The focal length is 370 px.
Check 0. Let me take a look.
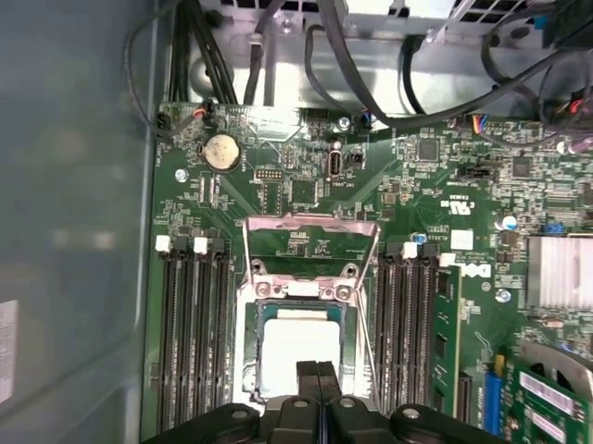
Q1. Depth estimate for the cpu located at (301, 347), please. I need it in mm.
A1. Approx. 207mm

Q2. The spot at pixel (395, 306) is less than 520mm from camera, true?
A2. Yes

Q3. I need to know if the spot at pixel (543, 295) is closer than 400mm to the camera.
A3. Yes

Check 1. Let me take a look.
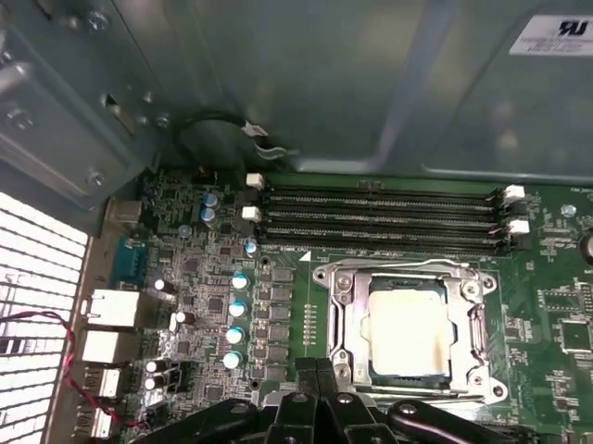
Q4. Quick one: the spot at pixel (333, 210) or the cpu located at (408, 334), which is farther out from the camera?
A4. The spot at pixel (333, 210)

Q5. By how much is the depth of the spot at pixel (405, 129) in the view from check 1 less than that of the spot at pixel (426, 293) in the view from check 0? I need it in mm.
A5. 33mm

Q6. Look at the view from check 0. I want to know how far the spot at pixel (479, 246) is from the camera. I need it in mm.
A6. Approx. 220mm

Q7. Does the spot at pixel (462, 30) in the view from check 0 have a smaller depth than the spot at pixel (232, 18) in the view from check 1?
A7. No

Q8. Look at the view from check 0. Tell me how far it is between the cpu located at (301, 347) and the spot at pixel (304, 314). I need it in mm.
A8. Approx. 18mm

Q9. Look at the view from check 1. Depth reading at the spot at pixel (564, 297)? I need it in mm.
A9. Approx. 203mm

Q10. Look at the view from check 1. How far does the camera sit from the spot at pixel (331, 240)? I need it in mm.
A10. Approx. 214mm

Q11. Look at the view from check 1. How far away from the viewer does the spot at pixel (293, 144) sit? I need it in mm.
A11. Approx. 205mm

